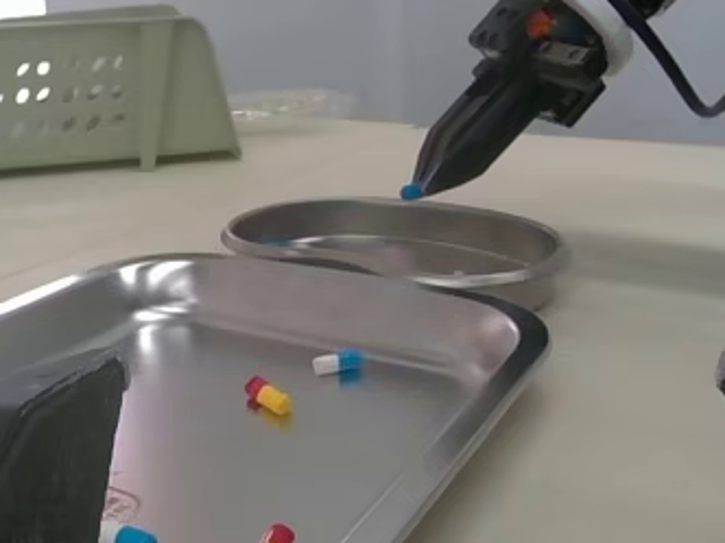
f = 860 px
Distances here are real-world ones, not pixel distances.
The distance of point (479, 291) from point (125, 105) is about 401 millimetres.
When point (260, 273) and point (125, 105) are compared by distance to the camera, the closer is point (260, 273).
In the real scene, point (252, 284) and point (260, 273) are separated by 6 millimetres, point to point.
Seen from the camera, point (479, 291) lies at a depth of 352 millimetres.
